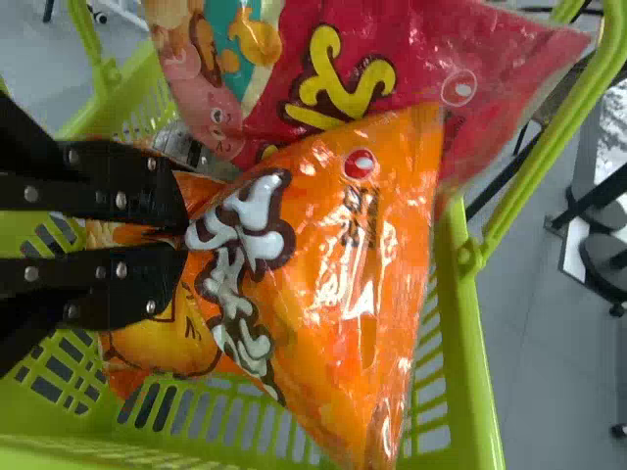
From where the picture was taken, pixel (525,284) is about 1.54m away.
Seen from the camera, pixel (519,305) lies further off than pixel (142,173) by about 1.33m.
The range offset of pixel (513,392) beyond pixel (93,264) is 1.13m.
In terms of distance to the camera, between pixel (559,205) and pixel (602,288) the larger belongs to pixel (559,205).
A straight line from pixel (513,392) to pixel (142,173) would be 1.43m long.
